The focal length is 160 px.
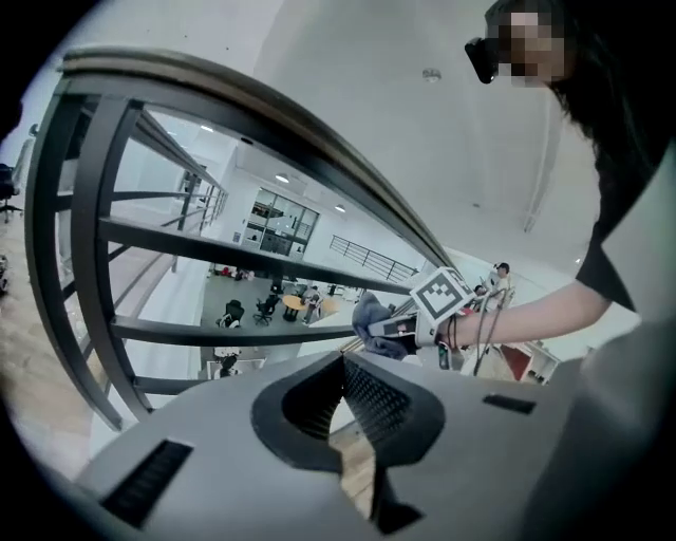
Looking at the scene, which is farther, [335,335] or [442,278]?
[335,335]

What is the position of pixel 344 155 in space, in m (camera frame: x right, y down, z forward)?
(0.009, -0.218, 0.266)

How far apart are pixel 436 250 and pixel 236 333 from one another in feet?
2.628

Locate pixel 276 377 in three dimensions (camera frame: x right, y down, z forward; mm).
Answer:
(-32, 54, 68)

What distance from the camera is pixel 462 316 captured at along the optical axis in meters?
0.210

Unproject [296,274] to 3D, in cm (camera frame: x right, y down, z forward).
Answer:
(-8.9, 0.7, 31.9)

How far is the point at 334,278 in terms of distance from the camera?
0.383 m

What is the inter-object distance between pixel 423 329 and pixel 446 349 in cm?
6.2

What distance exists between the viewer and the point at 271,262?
280 mm

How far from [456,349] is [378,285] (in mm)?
310

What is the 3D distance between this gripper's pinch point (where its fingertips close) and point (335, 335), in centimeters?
35.6

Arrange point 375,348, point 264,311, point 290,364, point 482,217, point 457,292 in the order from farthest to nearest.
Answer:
1. point 264,311
2. point 482,217
3. point 375,348
4. point 457,292
5. point 290,364

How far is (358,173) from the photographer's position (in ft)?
0.982

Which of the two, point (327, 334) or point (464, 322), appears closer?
point (464, 322)

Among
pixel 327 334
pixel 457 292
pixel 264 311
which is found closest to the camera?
pixel 457 292

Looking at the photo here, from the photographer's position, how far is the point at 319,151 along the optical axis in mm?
239

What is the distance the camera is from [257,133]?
179mm

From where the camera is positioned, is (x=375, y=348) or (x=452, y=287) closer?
(x=452, y=287)

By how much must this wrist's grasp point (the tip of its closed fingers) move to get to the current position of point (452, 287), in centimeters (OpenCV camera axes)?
(15.0, -2.9, 8.8)

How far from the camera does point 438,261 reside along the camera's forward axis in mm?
765

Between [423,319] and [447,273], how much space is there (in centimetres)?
7.8

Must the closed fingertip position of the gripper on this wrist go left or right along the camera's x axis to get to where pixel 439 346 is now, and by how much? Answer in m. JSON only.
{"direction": "right", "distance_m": 0.150}

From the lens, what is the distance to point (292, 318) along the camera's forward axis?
18.303 feet

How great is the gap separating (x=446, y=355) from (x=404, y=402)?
22.5 centimetres

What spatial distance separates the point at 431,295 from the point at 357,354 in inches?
6.63

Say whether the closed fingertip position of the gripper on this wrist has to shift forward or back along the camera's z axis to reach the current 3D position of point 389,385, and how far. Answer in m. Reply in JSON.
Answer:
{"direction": "back", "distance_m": 0.045}

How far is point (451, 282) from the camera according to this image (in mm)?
201
